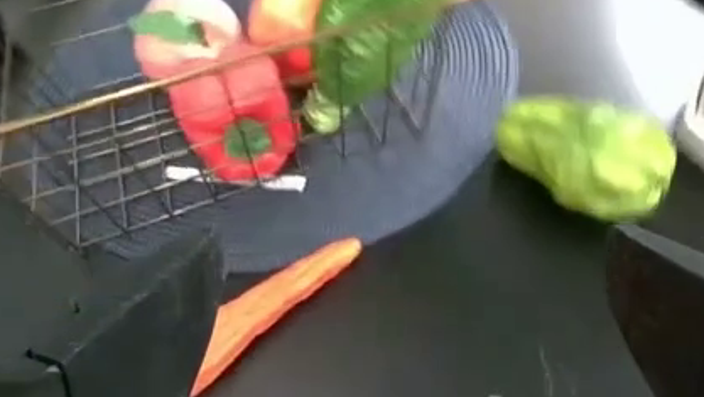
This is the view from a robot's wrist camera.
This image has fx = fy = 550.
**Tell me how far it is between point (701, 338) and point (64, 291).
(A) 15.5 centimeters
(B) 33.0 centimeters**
B

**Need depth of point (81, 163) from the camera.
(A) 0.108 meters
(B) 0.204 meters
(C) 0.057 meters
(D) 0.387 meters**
D

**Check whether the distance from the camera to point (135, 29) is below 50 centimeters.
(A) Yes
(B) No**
A

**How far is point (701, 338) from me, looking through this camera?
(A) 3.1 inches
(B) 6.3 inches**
A

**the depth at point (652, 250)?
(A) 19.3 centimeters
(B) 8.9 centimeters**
B

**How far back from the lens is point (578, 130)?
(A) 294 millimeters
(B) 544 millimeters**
A

